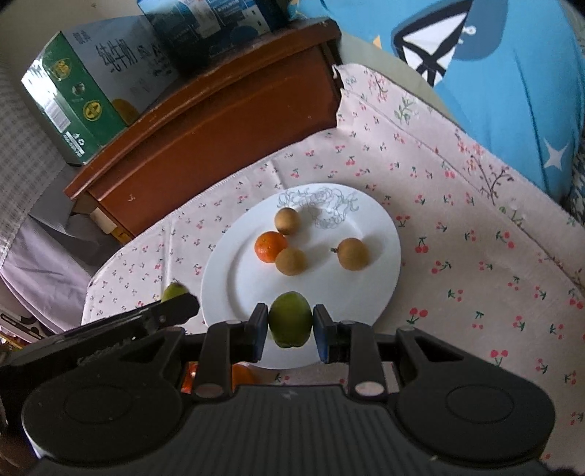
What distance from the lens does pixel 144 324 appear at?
0.400ft

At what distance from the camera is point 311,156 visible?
36.2cm

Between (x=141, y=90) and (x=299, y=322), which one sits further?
(x=141, y=90)

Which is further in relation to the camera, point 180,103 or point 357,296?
point 180,103

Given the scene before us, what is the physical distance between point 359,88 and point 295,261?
0.755ft

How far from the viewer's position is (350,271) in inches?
9.12

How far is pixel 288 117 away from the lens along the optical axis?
1.192 feet

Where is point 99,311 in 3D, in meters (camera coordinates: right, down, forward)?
(-0.320, 0.110, 0.369)

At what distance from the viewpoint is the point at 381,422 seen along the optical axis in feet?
0.15

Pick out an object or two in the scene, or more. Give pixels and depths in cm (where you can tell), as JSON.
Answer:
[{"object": "brown wooden cabinet", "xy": [219, 121], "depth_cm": 34.3}, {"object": "orange tangerine", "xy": [271, 246], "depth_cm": 25.9}, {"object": "white plate", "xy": [380, 227], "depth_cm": 23.6}, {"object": "blue cushion", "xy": [512, 73]}, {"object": "green carton", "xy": [73, 98]}]

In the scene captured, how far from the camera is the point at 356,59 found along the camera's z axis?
0.27m

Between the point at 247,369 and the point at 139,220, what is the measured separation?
35.3 cm

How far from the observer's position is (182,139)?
13.68 inches

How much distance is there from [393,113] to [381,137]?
0.177 ft

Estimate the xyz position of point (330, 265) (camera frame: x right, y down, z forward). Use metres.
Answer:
(0.037, 0.017, 0.245)

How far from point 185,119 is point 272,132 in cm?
12.9

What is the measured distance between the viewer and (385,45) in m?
0.19

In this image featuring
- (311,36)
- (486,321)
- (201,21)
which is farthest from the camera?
(201,21)
